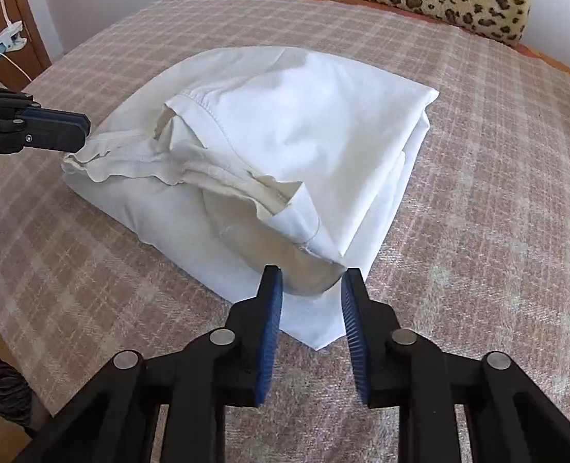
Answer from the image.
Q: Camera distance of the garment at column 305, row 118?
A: 18.3 centimetres
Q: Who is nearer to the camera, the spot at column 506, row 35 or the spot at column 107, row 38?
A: the spot at column 506, row 35
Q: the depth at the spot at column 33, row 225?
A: 19.7 centimetres
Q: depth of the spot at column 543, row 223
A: 16.4 centimetres
